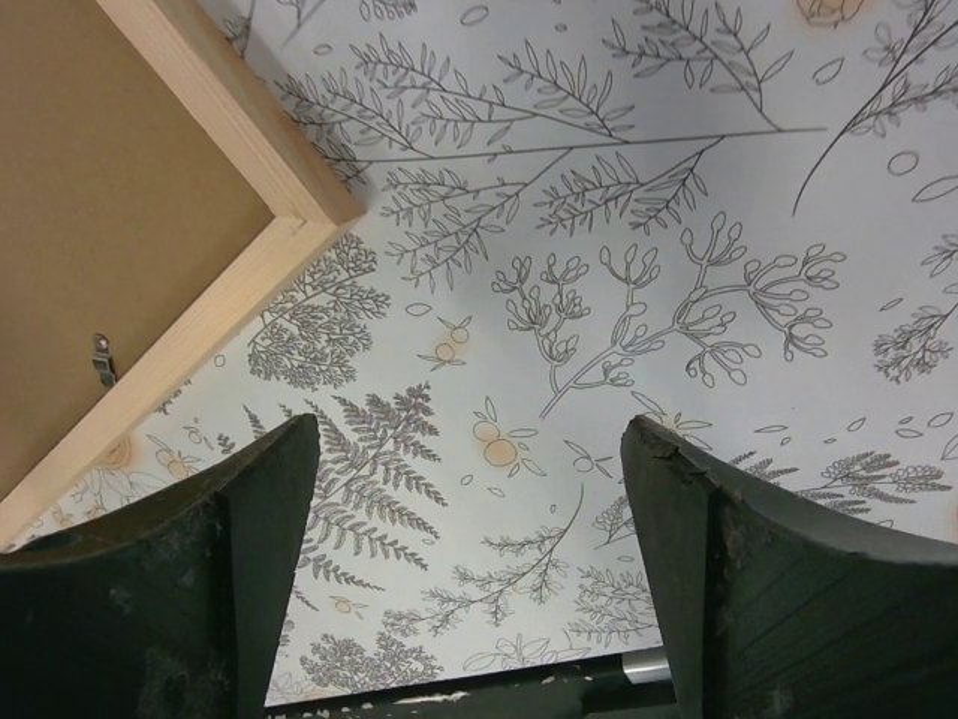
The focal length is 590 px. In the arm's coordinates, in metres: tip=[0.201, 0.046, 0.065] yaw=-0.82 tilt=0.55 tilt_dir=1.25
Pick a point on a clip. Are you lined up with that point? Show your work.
Clip: pixel (101, 360)
Going straight down, the gripper lands at: (514, 351)
Offset right in the picture: about -0.168 m
Offset up in the picture: about -0.018 m
Picture right, in the arm's axes = (cos(yaw), sin(yaw)) = (cos(-0.82), sin(-0.82)) = (0.682, -0.731)
Picture up, in the arm's axes = (-sin(yaw), cos(yaw)) = (0.731, 0.682)
Move = offset right * picture right + offset up * picture up = -0.168 * (0.682, -0.731) + (-0.018) * (0.731, 0.682) = (-0.128, 0.111) m
Goal = tip + move = (0.201, 0.046) + (-0.128, 0.111) = (0.073, 0.157) m
Length of the move = sqrt((-0.128)^2 + 0.111^2) = 0.169 m
Lined up (within 0.02 m)? 0.169 >= 0.02, so no
